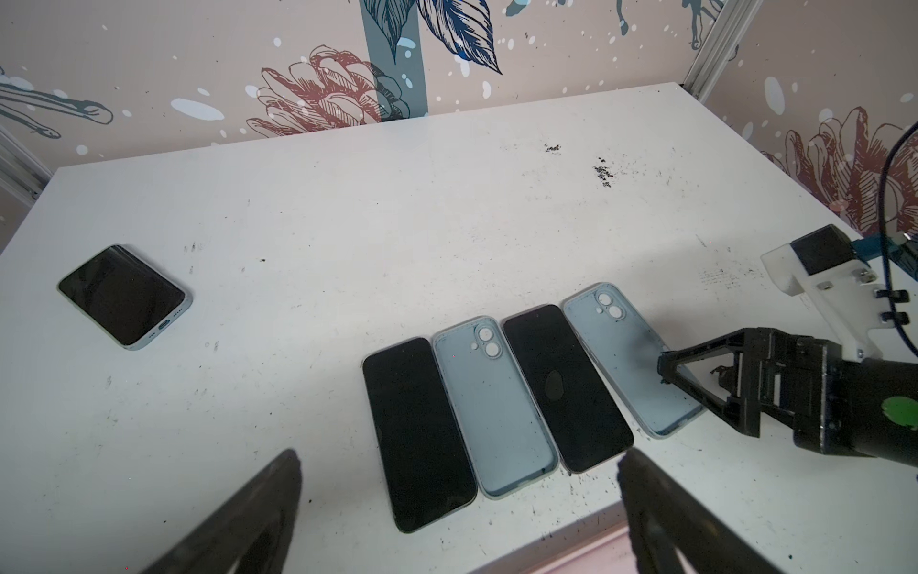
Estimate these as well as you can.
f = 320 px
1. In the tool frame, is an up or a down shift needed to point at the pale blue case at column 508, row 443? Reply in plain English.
In the tool frame, pointing straight at the pale blue case at column 508, row 443 requires the gripper to move down.
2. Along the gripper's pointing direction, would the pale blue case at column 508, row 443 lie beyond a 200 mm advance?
no
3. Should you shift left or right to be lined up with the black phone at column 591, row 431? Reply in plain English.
Relative to my fingers, the black phone at column 591, row 431 is on my right.
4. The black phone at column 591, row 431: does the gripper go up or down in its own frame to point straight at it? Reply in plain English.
In the gripper frame, the vertical direction toward the black phone at column 591, row 431 is down.
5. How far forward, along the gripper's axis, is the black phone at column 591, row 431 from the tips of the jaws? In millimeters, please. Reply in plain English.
Only counting the approach direction, the black phone at column 591, row 431 is forward of the fingertip plane by 143 mm.
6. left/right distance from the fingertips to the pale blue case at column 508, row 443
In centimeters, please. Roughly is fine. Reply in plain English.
Centering the tool tip on the pale blue case at column 508, row 443 calls for a sideways translation of 5 cm to the right.
